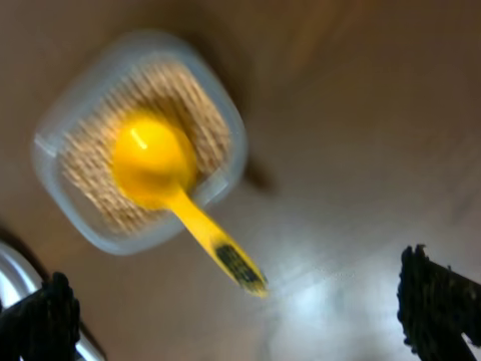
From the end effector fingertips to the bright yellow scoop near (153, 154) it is 17.0 cm.
